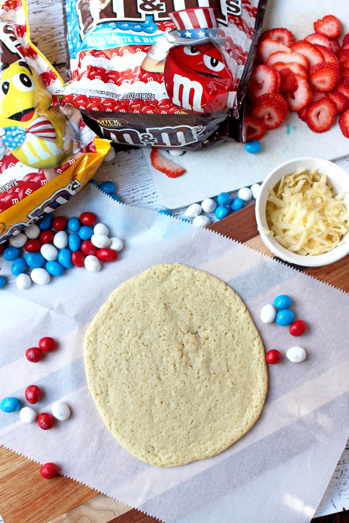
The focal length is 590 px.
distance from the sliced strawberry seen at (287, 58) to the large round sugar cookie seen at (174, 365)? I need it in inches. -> 11.9 in.
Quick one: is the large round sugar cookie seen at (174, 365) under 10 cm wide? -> Nope.
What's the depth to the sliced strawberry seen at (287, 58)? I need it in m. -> 0.554 m.
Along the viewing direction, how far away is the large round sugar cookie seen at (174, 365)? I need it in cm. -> 52.9 cm.
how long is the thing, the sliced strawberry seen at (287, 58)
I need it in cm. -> 3.6 cm.
